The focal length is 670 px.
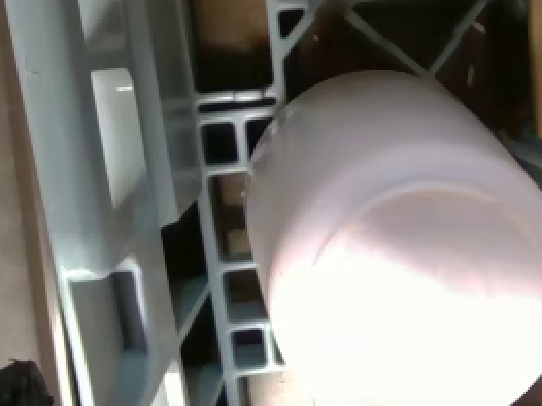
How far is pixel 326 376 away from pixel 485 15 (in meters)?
0.137

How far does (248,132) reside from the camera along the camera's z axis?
0.206 metres

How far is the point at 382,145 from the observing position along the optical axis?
0.118 m

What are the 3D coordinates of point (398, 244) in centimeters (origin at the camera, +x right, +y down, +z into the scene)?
(2.3, 0.7, 11.5)

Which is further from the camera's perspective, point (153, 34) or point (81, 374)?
point (153, 34)

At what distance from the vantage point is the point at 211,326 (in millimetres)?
223

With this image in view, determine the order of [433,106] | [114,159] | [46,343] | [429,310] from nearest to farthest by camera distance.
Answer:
[429,310] → [433,106] → [114,159] → [46,343]

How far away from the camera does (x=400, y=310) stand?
4.65 inches

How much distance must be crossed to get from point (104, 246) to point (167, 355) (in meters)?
0.042

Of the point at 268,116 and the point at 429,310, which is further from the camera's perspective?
the point at 268,116

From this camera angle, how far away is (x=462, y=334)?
4.68 inches

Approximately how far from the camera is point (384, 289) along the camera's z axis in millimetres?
117

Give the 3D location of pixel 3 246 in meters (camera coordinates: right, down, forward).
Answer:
(-0.085, 0.014, 0.232)

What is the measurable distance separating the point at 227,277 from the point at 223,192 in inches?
1.06

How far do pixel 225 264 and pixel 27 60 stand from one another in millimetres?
109

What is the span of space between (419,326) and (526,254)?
2.3 centimetres

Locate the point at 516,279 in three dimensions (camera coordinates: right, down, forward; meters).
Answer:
(0.044, 0.014, 0.116)

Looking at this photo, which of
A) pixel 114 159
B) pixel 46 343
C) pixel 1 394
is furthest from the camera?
pixel 46 343

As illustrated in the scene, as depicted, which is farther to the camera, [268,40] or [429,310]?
[268,40]

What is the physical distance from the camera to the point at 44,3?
0.119 meters

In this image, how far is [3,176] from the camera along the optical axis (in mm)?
227

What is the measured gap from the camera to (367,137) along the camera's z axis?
122 millimetres
